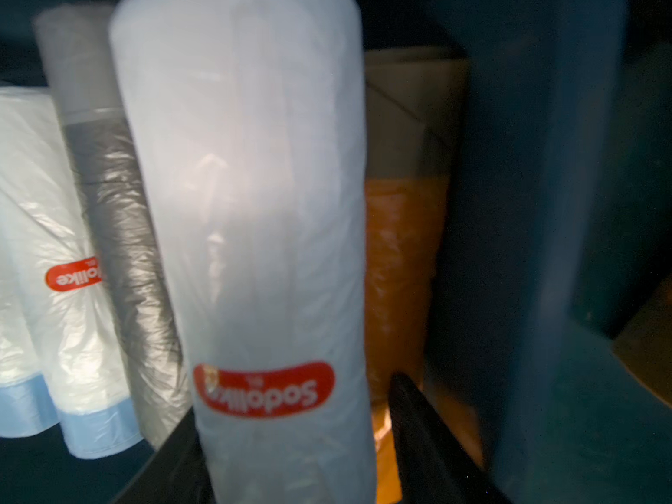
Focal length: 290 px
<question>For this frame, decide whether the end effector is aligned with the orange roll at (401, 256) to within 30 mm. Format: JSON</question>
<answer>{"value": false}</answer>
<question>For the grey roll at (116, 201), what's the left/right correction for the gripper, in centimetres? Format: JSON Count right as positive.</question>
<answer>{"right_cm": -6.6}</answer>
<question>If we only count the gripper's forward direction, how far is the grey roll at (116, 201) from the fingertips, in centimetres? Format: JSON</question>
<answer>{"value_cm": 3.0}</answer>
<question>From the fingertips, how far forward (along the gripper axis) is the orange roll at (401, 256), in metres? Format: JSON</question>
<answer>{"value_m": 0.008}</answer>
